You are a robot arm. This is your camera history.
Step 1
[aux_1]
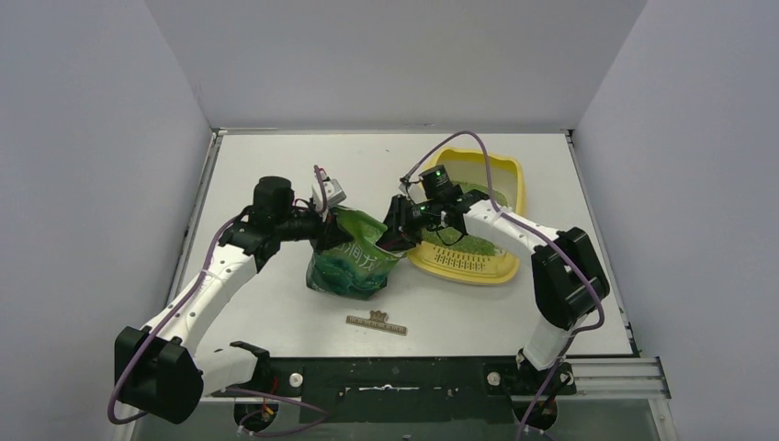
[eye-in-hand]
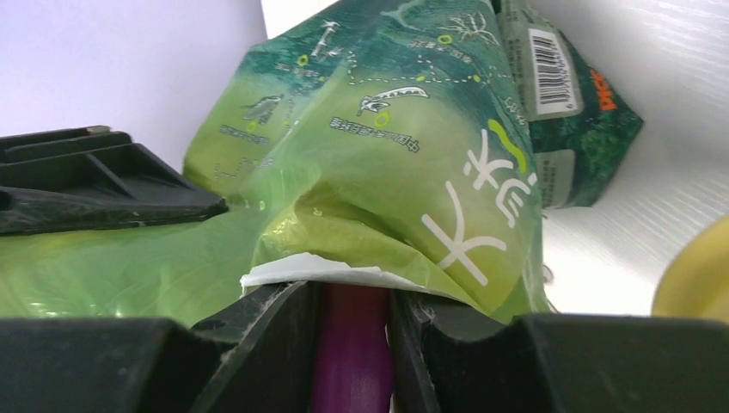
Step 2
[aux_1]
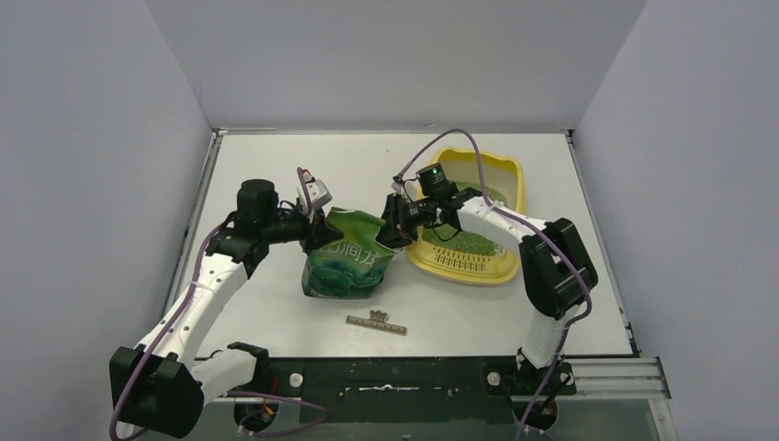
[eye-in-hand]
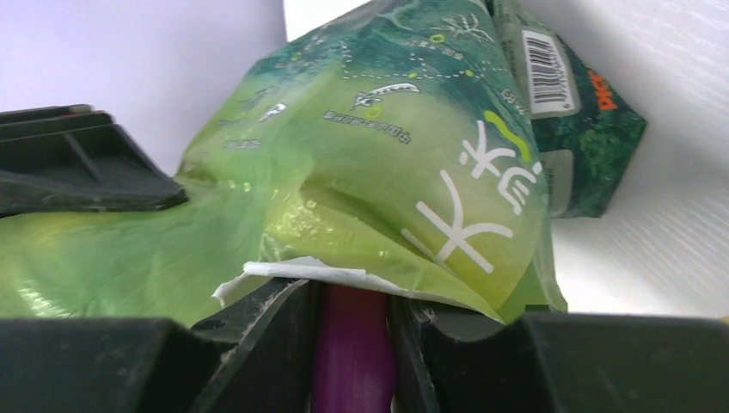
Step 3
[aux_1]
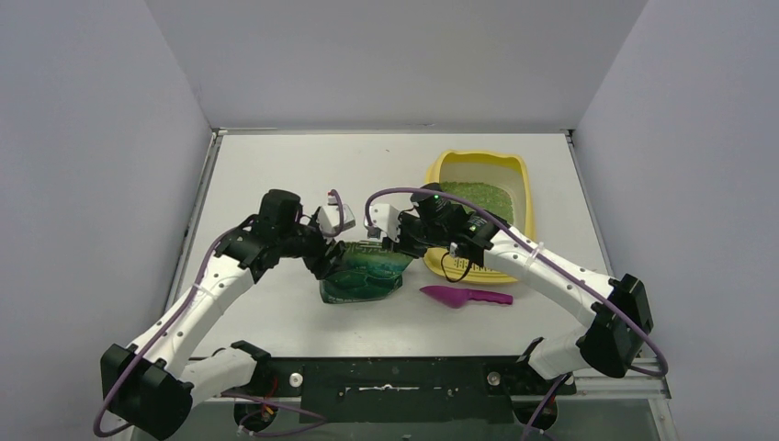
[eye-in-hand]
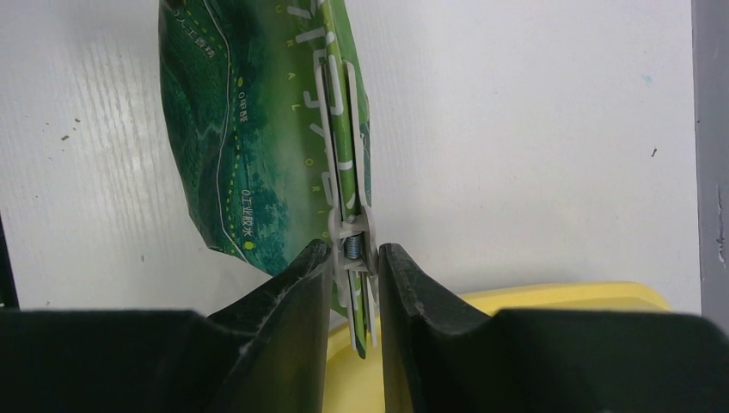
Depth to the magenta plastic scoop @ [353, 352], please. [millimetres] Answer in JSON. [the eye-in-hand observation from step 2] {"value_mm": 93}
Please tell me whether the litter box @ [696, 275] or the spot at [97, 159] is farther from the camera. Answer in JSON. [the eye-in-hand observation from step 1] {"value": "spot at [97, 159]"}
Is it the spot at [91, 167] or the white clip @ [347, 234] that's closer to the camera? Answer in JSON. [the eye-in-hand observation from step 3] {"value": "white clip @ [347, 234]"}
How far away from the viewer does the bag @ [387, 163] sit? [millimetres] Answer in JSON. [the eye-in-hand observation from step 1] {"value_mm": 110}
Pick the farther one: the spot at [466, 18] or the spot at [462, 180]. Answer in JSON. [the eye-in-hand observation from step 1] {"value": "spot at [466, 18]"}
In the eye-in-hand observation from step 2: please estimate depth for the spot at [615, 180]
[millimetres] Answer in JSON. {"value_mm": 174}
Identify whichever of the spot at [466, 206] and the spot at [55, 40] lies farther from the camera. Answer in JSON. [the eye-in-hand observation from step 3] {"value": "spot at [466, 206]"}
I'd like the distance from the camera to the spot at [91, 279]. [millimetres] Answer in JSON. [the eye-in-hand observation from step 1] {"value_mm": 129}
